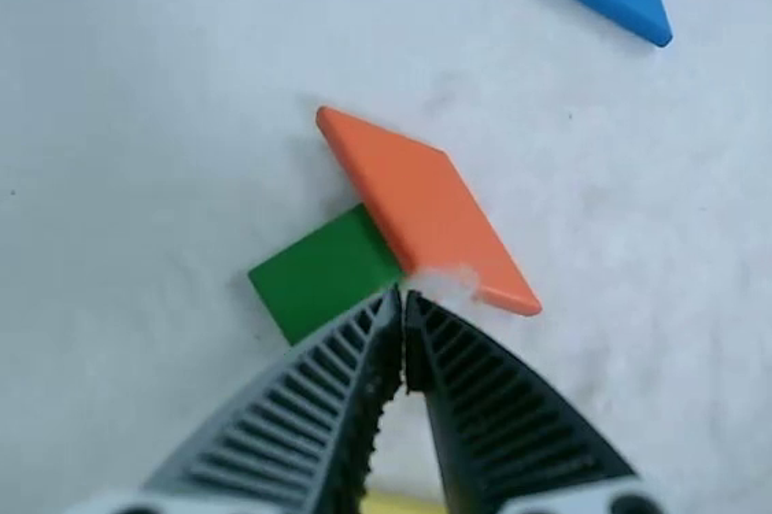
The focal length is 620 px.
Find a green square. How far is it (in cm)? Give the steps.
Position in the image: (321, 276)
Endpoints: (268, 309), (383, 240)
Apparent span = sqrt((383 - 268)^2 + (309 - 240)^2) = 134 px
Actual span: about 3.2 cm
Depth = focal length * actual span / apparent span = 620 * 3.2 / 134 = 14.8 cm
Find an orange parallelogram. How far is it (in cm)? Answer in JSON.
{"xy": [424, 206], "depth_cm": 15.0}
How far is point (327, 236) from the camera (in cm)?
15.2
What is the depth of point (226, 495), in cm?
7.8
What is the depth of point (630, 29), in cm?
17.3
